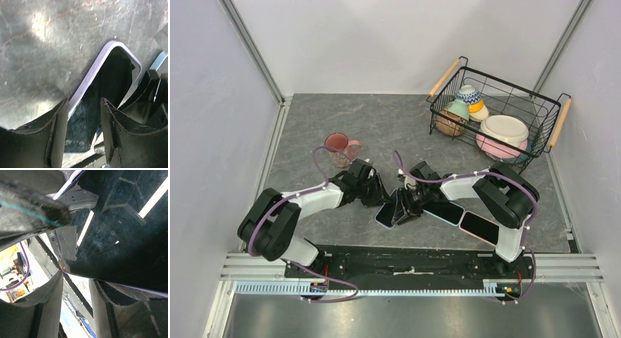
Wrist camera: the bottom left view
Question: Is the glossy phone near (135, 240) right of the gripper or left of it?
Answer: right

